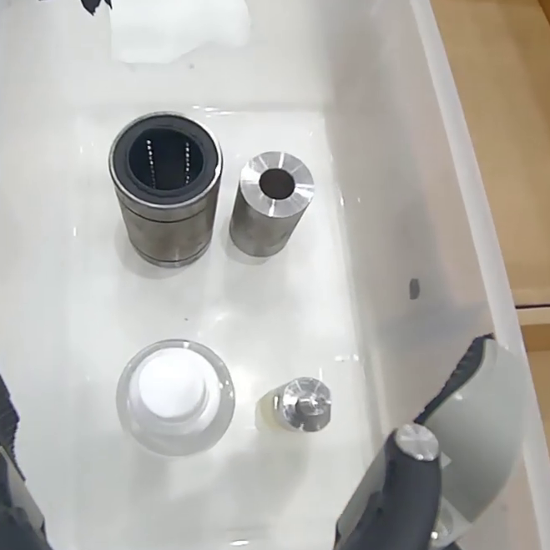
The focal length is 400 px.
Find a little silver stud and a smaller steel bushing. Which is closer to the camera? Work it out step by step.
Little silver stud: at (305, 405), depth ≈ 17.7 cm
Smaller steel bushing: at (271, 206), depth ≈ 19.8 cm
Compare the depths: 17.7 < 19.8
Closer to the camera: little silver stud
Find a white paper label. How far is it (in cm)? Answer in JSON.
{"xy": [176, 12], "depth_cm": 20.3}
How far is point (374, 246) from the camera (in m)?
0.229
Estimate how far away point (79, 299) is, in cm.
23.3
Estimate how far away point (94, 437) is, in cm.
21.7
